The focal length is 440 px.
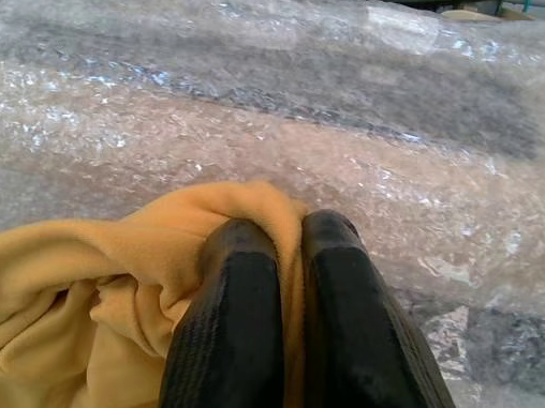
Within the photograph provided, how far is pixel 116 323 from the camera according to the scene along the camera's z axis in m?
0.091

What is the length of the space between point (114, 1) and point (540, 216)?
23.2 centimetres

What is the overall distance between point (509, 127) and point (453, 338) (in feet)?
0.333

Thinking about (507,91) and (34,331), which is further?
(507,91)

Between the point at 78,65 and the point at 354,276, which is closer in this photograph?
the point at 354,276

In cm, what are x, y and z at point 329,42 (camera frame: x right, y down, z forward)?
(3.0, -8.6, 23.3)

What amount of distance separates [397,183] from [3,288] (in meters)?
0.150

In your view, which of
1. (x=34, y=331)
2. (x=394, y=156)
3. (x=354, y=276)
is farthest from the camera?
(x=394, y=156)

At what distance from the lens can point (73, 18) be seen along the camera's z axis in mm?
221

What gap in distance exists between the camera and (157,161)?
203 millimetres

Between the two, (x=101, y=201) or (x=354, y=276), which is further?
(x=101, y=201)

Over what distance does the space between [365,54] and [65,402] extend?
0.674 ft

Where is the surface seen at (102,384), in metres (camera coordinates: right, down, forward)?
(-0.040, 0.043, 0.100)

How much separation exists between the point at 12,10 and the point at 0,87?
0.044 m

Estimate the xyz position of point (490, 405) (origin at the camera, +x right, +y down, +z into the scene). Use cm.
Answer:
(10.5, 9.7, 21.4)

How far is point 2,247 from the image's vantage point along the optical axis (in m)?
0.098

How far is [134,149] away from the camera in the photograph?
0.667 ft

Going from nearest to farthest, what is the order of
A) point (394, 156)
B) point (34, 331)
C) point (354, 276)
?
point (354, 276) < point (34, 331) < point (394, 156)

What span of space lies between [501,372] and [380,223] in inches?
3.82

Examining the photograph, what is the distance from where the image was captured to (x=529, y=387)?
212 mm

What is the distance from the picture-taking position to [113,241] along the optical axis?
0.293ft

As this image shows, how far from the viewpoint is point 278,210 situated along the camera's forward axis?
0.088m

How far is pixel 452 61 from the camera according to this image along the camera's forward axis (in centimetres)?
22.9
